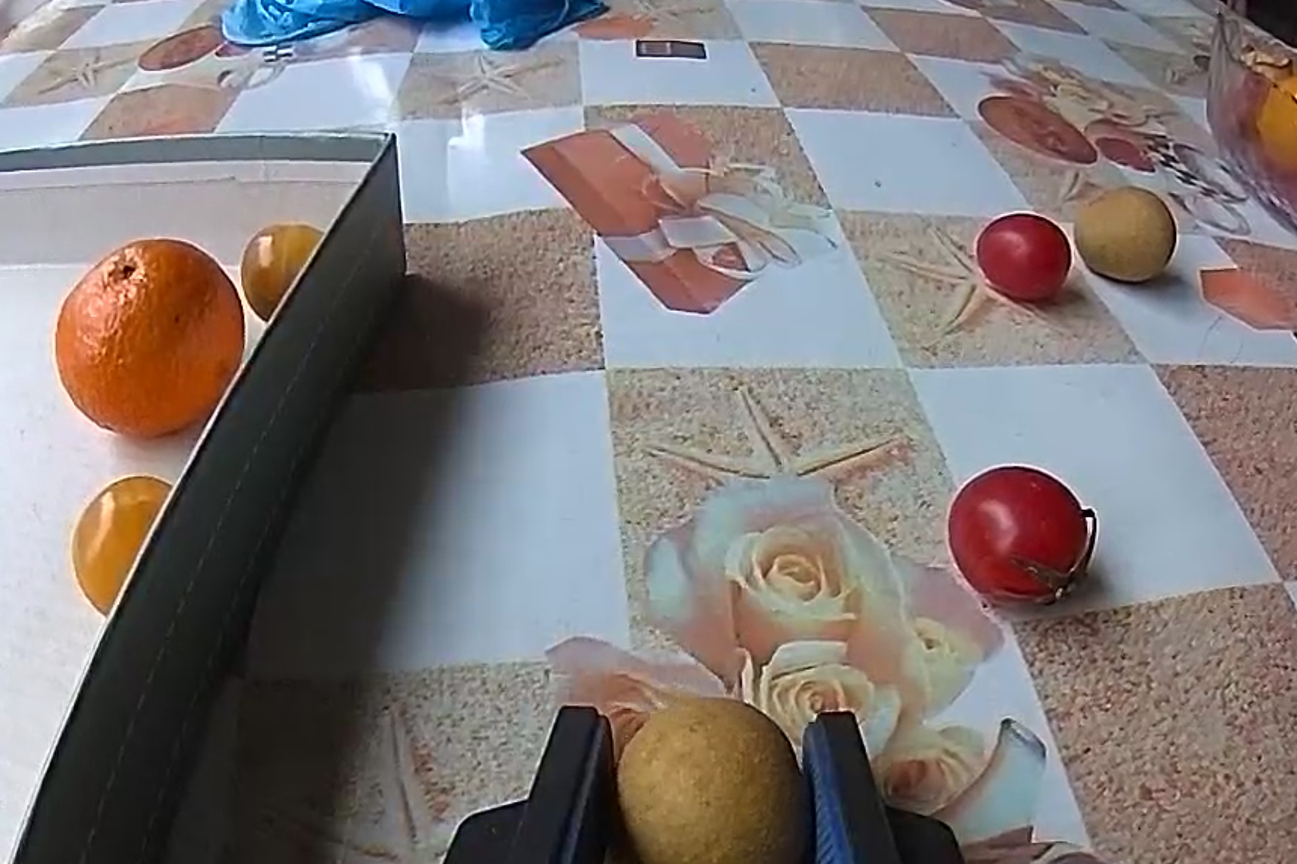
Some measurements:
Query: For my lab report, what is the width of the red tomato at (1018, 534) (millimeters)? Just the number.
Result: 25
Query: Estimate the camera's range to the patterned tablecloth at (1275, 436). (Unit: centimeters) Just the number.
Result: 19.2
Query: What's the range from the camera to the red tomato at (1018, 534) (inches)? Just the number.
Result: 5.6
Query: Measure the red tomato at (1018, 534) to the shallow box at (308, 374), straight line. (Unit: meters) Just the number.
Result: 0.123
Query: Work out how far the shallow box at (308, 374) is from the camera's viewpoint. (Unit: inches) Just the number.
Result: 6.0
